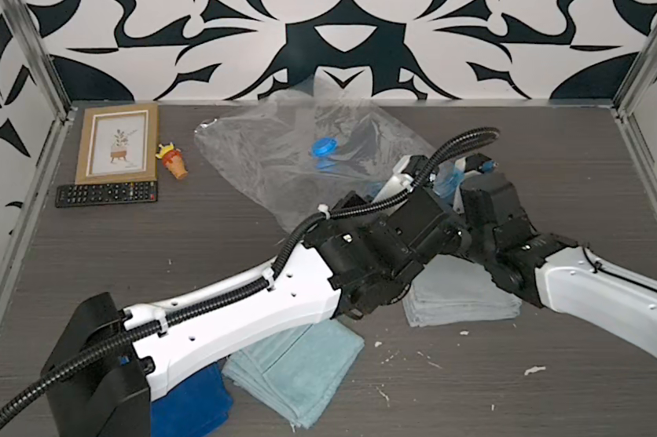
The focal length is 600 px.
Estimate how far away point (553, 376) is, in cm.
88.2
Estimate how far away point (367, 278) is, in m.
0.54
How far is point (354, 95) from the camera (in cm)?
124.6
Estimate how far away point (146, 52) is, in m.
1.17
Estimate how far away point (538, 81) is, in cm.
124.0
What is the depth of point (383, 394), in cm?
86.5
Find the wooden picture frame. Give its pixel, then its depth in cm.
(119, 143), 114.5 cm
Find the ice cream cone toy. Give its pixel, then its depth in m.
(168, 153), 1.103 m
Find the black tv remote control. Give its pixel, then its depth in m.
(65, 195), 1.051 m
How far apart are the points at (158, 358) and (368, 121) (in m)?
0.65
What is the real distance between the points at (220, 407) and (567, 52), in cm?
91.6
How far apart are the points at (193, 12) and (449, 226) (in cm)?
71.1
